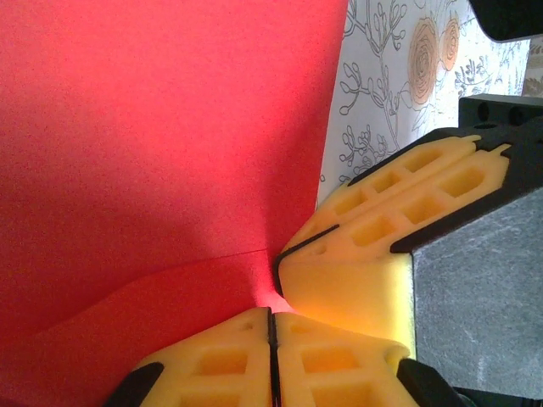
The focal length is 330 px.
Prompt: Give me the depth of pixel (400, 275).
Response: 2.6 inches

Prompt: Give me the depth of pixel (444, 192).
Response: 3.0 inches

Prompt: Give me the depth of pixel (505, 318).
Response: 2.7 inches

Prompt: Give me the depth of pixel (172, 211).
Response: 2.7 inches

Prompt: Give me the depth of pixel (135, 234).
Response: 2.5 inches

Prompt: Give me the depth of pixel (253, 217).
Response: 3.4 inches

